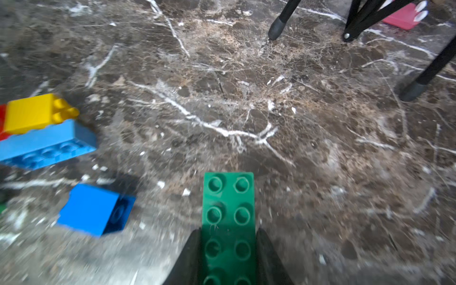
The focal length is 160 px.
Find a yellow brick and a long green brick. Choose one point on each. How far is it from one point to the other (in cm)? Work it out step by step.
Yellow brick: at (40, 107), depth ≈ 15.7 cm
Long green brick: at (228, 258), depth ≈ 8.5 cm
Difference across the image ≈ 20.6 cm
Depth difference = 15.7 - 8.5 = 7.2 cm
Straight-line distance = sqrt(difference across the image^2 + depth difference^2) = sqrt(20.6^2 + 7.2^2) = 21.8 cm
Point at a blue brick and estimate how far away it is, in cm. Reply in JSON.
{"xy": [76, 141], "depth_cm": 15.6}
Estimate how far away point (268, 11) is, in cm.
26.8
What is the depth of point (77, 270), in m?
0.145
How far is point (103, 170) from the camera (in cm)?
17.3
